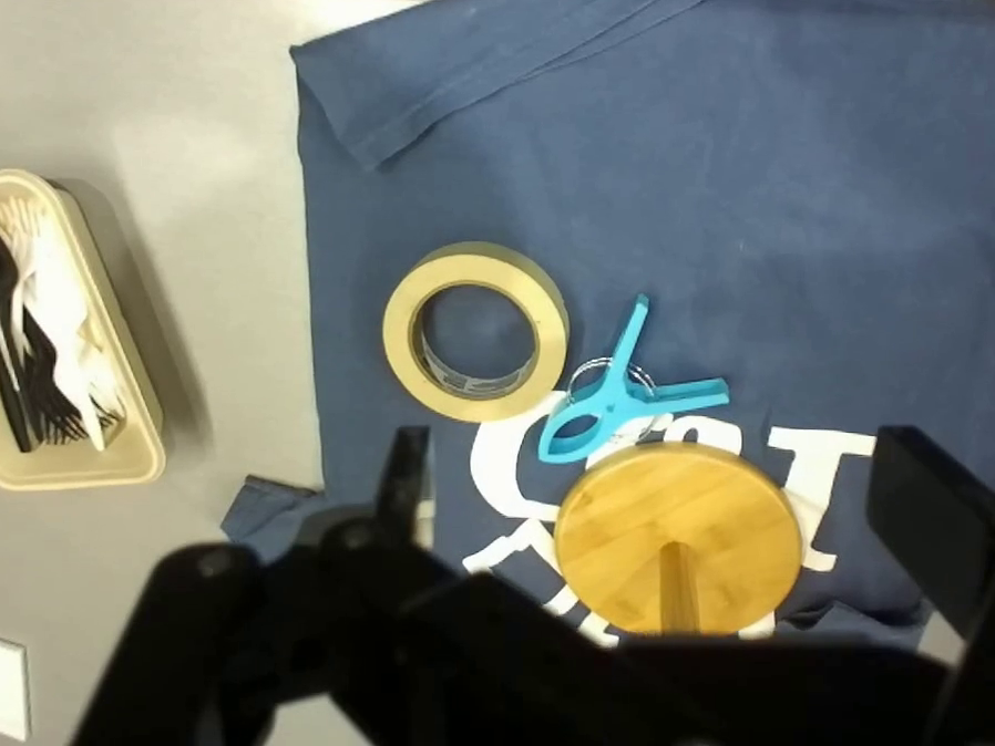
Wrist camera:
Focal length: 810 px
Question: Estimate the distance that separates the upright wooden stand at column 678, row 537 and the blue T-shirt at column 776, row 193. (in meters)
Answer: It comes to 0.238 m.

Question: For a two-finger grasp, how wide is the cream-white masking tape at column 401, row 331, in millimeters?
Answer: About 115 mm across.

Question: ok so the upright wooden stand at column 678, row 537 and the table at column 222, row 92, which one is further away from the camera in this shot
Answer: I'd go with the upright wooden stand.

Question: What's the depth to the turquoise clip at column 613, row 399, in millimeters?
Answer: The depth is 493 mm.

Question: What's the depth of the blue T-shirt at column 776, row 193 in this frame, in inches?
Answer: Roughly 17.6 in from the viewpoint.

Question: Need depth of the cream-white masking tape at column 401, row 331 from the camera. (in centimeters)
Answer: It's roughly 50.4 cm from the lens.

